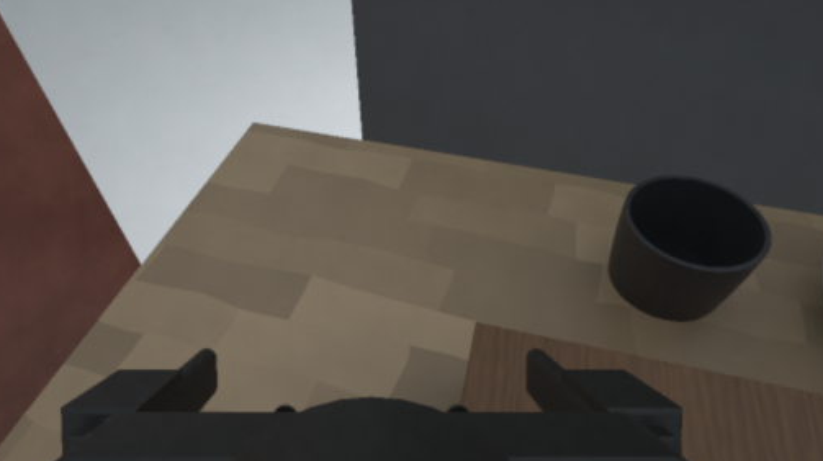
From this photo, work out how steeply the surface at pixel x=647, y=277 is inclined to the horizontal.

around 85 degrees

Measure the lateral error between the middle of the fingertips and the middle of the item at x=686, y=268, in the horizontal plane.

around 7.1 inches

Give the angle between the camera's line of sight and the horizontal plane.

around 47 degrees

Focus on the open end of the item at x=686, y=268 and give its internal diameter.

around 2.3 inches

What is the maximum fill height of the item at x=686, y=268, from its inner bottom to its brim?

around 1.7 inches

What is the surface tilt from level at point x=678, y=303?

around 84 degrees

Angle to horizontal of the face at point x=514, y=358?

around 0 degrees

